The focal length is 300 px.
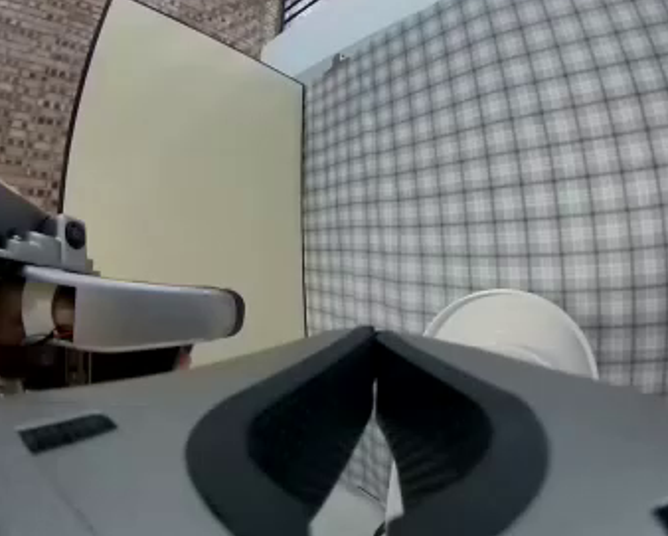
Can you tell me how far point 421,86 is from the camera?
63.9 centimetres

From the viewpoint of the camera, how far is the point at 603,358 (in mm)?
482

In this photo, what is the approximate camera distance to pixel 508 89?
50.6cm

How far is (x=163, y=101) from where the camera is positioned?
27.75 inches

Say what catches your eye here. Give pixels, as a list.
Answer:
- lid [516, 329]

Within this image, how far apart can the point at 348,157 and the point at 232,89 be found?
0.443 metres

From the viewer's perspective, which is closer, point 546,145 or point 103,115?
point 546,145

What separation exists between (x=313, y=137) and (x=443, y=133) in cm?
46.1

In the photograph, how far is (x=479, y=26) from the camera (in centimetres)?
50.9

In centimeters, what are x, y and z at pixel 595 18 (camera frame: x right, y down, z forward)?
(56.8, -50.0, 34.4)

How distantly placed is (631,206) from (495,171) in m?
0.294

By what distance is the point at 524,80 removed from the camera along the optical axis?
479 mm

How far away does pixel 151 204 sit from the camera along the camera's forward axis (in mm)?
736

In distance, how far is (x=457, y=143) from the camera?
0.608m

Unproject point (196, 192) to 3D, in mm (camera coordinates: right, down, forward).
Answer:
(-395, -197, 806)

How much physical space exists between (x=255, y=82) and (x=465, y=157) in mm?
733

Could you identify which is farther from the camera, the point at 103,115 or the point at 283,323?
the point at 283,323
